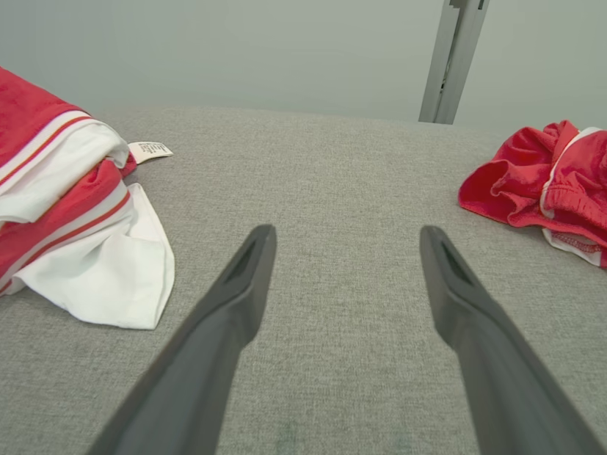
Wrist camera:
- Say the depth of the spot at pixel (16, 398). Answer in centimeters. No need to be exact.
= 17
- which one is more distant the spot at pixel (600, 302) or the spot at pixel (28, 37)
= spot at pixel (28, 37)
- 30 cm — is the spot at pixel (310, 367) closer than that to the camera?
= Yes
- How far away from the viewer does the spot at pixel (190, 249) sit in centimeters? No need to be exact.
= 24
